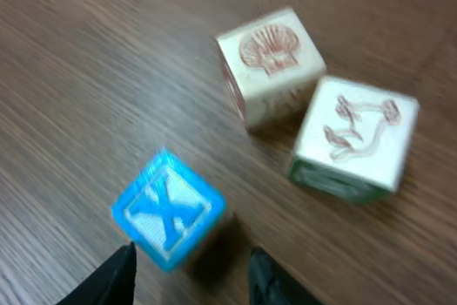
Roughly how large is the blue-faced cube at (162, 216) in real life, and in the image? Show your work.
Real size ≈ 3.0 cm
Edges: (137, 245), (198, 176)
Size in the image = √((198 − 137)² + (245 − 176)²) = 92 px
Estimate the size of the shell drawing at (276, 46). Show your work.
Real size ≈ 2.1 cm
Edges: (242, 60), (297, 39)
Size in the image = √((297 − 242)² + (60 − 39)²) = 59 px
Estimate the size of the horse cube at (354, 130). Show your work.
Real size ≈ 4.1 cm
Edges: (338, 195), (367, 85)
Size in the image = √((367 − 338)² + (195 − 85)²) = 114 px
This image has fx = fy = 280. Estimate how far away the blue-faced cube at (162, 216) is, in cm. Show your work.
Depth = focal length × real size / size in the image = 280 × 3.0 / 92 = 9.1 cm
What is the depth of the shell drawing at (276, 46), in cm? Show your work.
Depth = focal length × real size / size in the image = 280 × 2.1 / 59 = 10.0 cm
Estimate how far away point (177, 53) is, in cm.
14.6
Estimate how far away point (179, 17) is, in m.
0.153
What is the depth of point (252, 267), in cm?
8.9
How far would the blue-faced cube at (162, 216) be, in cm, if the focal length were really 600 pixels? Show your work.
Depth = focal length × real size / size in the image = 600 × 3.0 / 92 = 19.6 cm
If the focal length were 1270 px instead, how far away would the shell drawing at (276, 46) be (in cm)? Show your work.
Depth = focal length × real size / size in the image = 1270 × 2.1 / 59 = 45.2 cm
